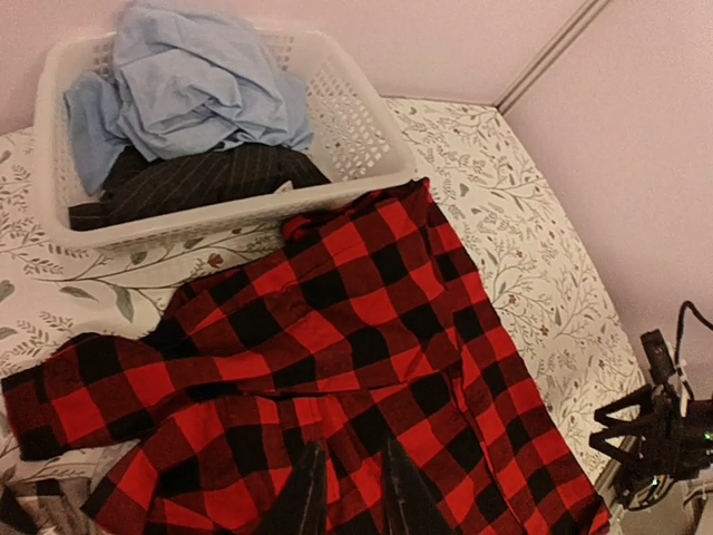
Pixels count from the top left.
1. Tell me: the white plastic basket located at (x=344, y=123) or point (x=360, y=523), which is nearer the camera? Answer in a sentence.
Of the white plastic basket located at (x=344, y=123) and point (x=360, y=523), nearest the camera position is point (x=360, y=523).
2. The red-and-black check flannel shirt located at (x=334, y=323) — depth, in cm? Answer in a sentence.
The camera sees the red-and-black check flannel shirt located at (x=334, y=323) at a depth of 34.5cm.
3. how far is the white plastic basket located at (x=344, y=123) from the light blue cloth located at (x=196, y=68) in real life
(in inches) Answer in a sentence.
Measured point to point, the light blue cloth located at (x=196, y=68) and the white plastic basket located at (x=344, y=123) are 7.4in apart.
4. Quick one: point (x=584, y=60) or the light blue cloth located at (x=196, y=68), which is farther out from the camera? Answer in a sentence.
Seen from the camera, of the light blue cloth located at (x=196, y=68) and point (x=584, y=60) the further one is point (x=584, y=60).
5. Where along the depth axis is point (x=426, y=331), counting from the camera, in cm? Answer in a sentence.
In this image, the depth of point (x=426, y=331) is roughly 39.1cm.
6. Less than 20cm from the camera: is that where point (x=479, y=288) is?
Nope.
